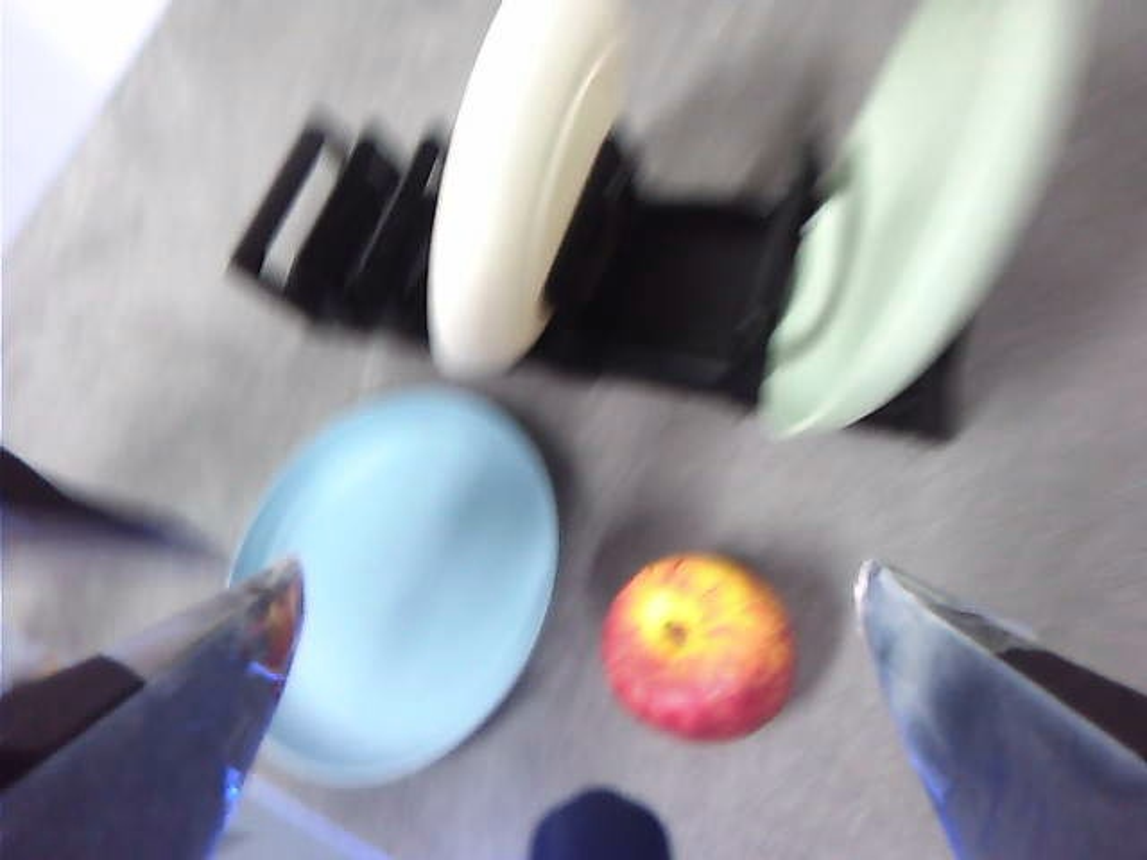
To fit around the apple, the fingers should spread 0.073 meters.
Of the blue plate and the apple, the one nearer the lens is the apple.
